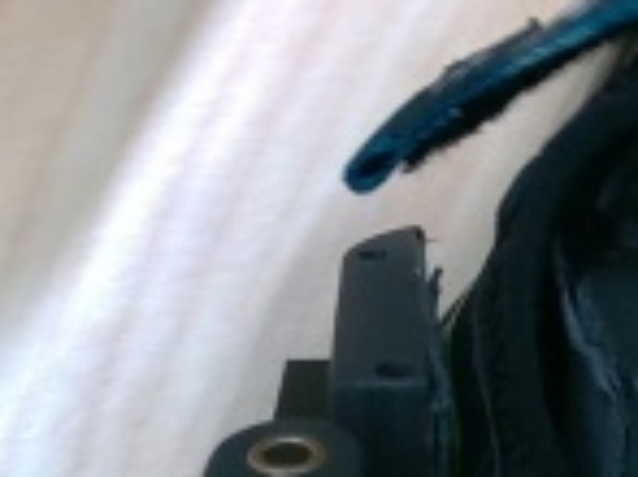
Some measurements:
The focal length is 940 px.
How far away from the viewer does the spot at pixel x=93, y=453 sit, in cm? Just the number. 14
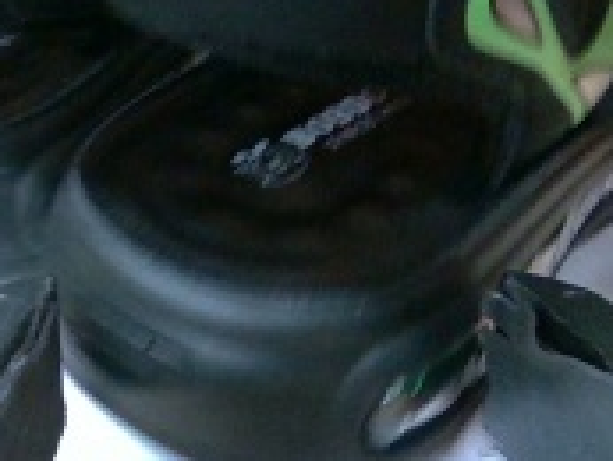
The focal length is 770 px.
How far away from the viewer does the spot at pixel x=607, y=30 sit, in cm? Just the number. 11
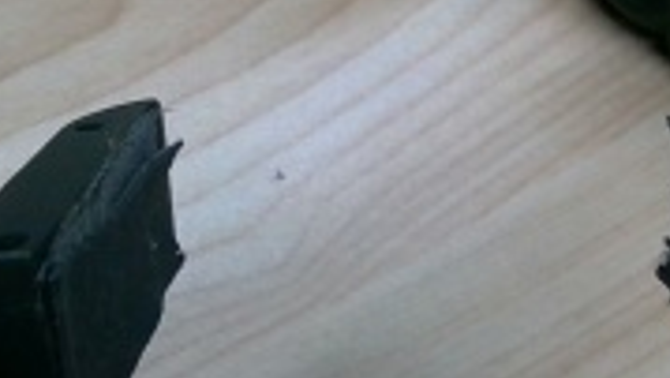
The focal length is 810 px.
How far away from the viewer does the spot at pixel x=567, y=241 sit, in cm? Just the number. 14
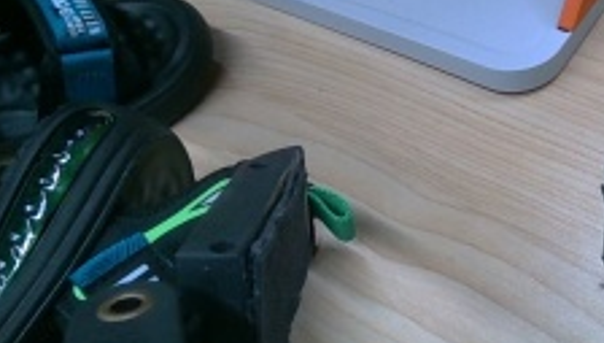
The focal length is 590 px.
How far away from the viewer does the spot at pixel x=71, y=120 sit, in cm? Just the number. 19
